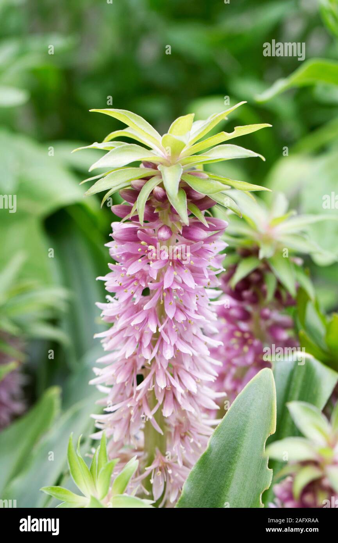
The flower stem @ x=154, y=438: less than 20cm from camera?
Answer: no
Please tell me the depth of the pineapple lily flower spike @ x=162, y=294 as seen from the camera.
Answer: 39.0cm
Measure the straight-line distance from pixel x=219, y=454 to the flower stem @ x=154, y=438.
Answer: 4.3cm
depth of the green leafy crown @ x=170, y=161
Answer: 38.0cm
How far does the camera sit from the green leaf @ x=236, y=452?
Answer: 38.8cm
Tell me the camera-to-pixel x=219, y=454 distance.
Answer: 38.8cm
